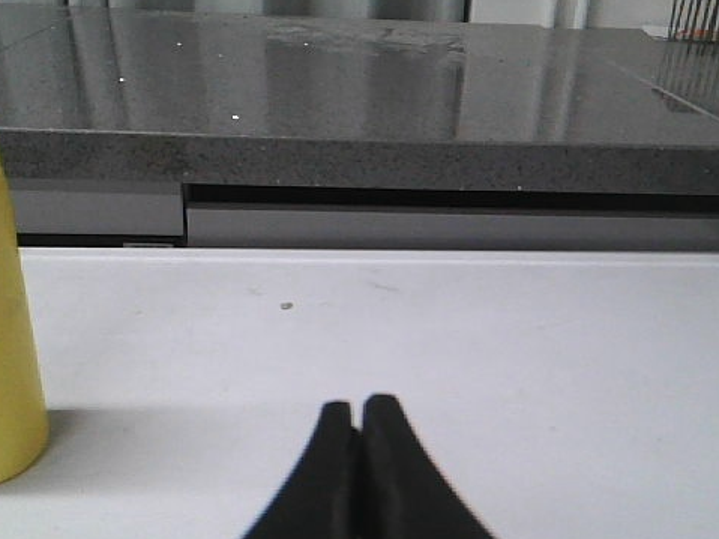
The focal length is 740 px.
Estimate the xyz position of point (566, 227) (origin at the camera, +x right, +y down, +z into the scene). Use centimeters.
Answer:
(17.0, -3.5, 60.8)

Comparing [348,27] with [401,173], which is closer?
[401,173]

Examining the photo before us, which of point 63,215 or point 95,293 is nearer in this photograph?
point 95,293

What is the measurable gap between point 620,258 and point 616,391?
0.192 m

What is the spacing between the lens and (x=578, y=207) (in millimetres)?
612

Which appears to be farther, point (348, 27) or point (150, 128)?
point (348, 27)

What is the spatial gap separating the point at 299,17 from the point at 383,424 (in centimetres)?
105.5

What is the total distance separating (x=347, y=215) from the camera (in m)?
0.593

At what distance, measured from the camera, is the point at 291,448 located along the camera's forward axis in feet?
1.264

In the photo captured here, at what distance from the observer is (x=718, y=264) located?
23.61 inches

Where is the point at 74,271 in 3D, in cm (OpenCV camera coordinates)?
(-21.0, 0.1, 54.7)

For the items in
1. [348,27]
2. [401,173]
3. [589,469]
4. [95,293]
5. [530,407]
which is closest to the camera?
[589,469]

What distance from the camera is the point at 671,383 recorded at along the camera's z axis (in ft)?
1.475

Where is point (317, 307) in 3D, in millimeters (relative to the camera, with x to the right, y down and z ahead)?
(-29, 26, 515)

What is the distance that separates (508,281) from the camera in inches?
22.07

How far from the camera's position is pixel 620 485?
0.370 meters

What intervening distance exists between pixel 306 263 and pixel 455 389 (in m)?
0.184

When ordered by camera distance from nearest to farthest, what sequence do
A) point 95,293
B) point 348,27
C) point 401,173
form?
1. point 95,293
2. point 401,173
3. point 348,27

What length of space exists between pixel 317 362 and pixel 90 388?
0.131 m

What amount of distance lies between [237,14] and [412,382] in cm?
80.0

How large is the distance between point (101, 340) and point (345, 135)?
0.750 feet

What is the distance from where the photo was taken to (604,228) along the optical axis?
61.1 cm

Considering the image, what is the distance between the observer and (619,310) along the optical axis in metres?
0.527
